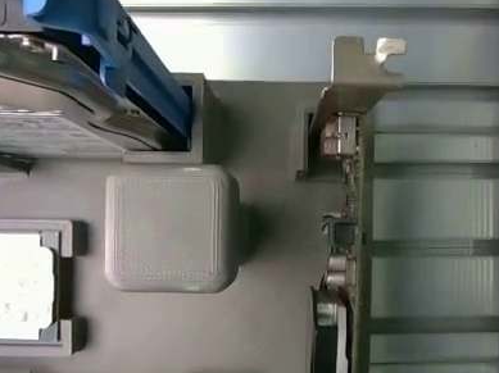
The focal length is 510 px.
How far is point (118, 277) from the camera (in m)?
0.11
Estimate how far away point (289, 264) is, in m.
0.25
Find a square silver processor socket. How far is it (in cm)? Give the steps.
Position in the image: (16, 262)
Opposite edges: (17, 221), (17, 355)
Span in pixels = 355 − 221 = 134 px
Real span ≈ 6.4 cm
Depth = focal length × real span ÷ span in pixels = 510 × 6.4 ÷ 134 = 24.4 cm
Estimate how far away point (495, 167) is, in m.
0.26
